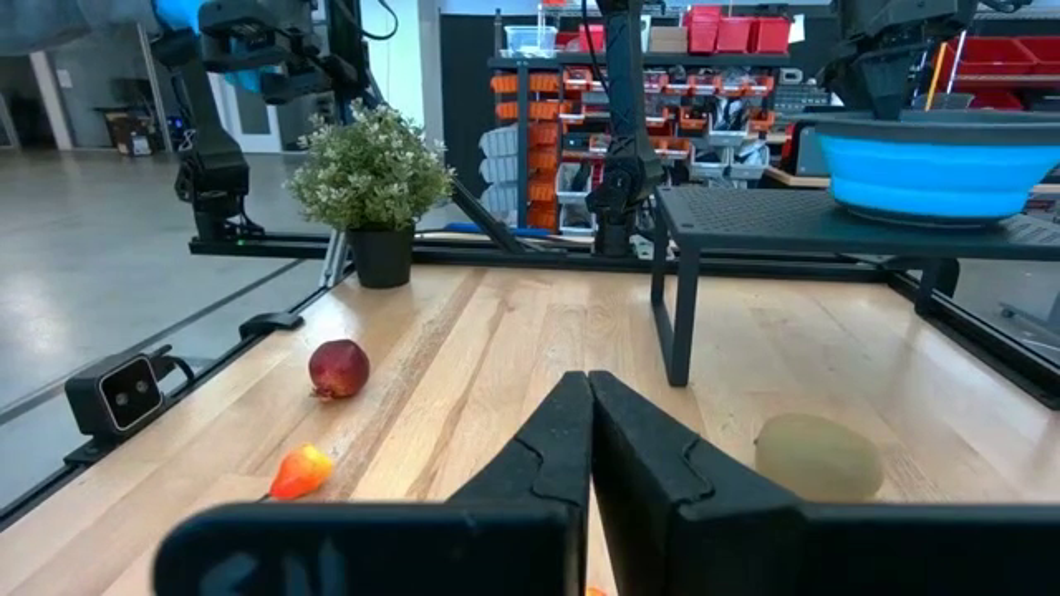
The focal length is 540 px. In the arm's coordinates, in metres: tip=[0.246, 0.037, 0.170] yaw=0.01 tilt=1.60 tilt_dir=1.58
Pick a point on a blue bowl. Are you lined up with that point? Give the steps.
Blue bowl: pixel (944, 168)
Going straight down, the gripper lands: below the image
Offset right in the image ~ 0.298 m
Offset up in the image ~ 0.311 m
Image right, in the arm's axes = (cos(yaw), sin(yaw)) = (cos(0.01), sin(0.01)) = (1.000, 0.010)
Image up, in the arm's axes = (-sin(yaw), cos(yaw)) = (-0.010, 1.000)
Move = offset right * image right + offset up * image up = 0.298 * (1.000, 0.010) + 0.311 * (-0.010, 1.000) = (0.295, 0.314) m
New position = tip + move = (0.246, 0.037) + (0.295, 0.314) = (0.541, 0.351) m
Length of the move = sqrt(0.295**2 + 0.314**2) = 0.431 m
Lined up (within 0.02 m)? 0.431 >= 0.02, so no
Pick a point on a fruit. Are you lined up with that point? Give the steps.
Fruit: pixel (340, 366)
Going straight down, the gripper lands: below the image
Offset right in the image ~ -0.164 m
Offset up in the image ~ 0.287 m
Image right, in the arm's axes = (cos(yaw), sin(yaw)) = (cos(0.01), sin(0.01)) = (1.000, 0.010)
Image up, in the arm's axes = (-sin(yaw), cos(yaw)) = (-0.010, 1.000)
Move = offset right * image right + offset up * image up = -0.164 * (1.000, 0.010) + 0.287 * (-0.010, 1.000) = (-0.167, 0.285) m
New position = tip + move = (0.246, 0.037) + (-0.167, 0.285) = (0.079, 0.322) m
Length of the move = sqrt((-0.167)**2 + 0.285**2) = 0.330 m
Lined up (within 0.02 m)? 0.330 >= 0.02, so no
